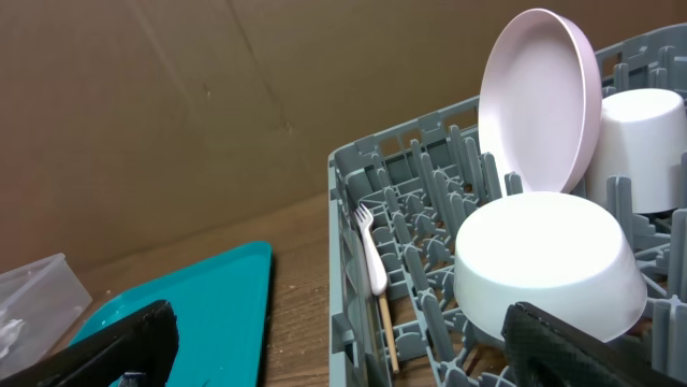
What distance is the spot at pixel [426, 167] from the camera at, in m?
0.413
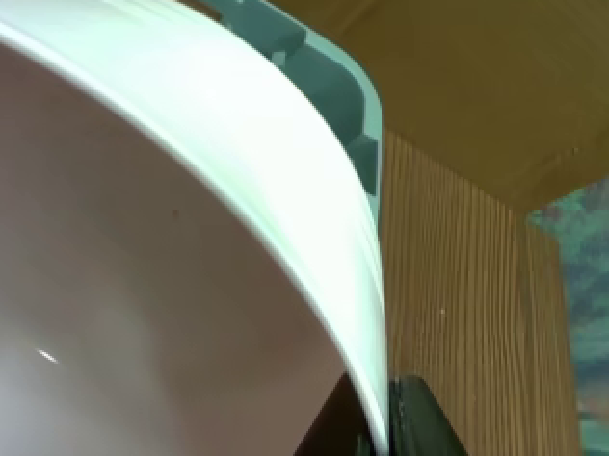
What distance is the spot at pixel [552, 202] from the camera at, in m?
0.459
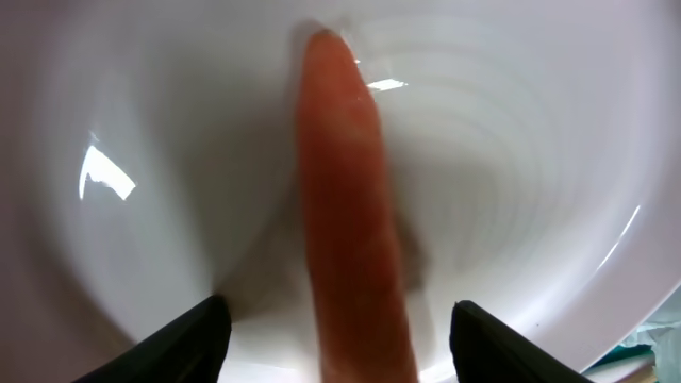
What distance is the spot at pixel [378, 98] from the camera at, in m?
0.079
